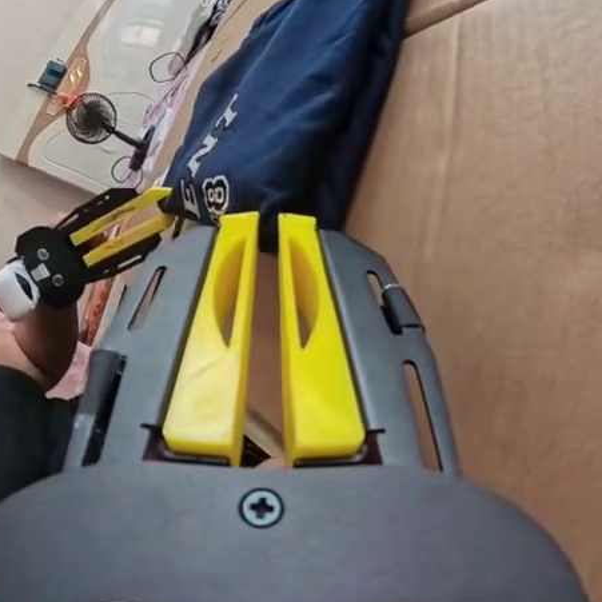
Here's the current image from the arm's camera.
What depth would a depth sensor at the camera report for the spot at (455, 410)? 5.0 inches
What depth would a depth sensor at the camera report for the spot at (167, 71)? 45.2 inches
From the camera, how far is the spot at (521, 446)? 4.2 inches
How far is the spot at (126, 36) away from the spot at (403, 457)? 69.0 inches
